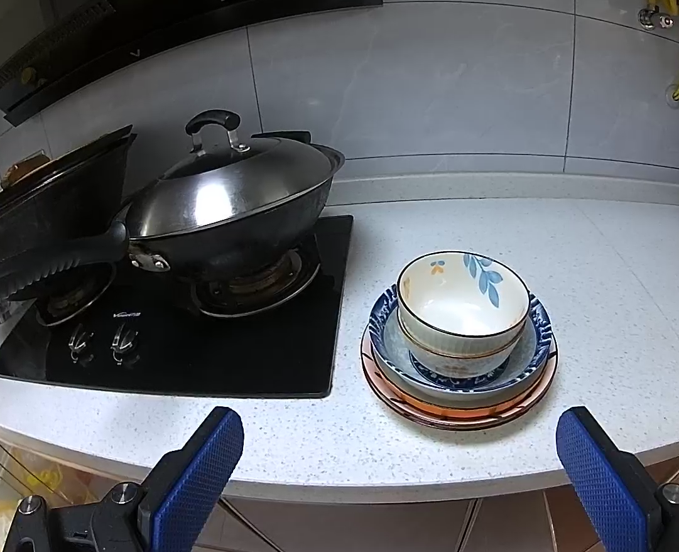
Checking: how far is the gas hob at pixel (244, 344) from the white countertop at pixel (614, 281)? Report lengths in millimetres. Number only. 584
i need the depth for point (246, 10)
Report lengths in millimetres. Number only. 574
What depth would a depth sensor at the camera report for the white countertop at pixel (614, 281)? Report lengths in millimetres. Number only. 512
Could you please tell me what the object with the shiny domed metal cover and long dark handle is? It is a wok with a lid on it.
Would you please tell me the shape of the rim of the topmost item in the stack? Round
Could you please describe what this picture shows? A kitchen counter is shown with cookware on a stove to the left, a stack of dishes to the right, and two blue-padded gripper fingers in the foreground.
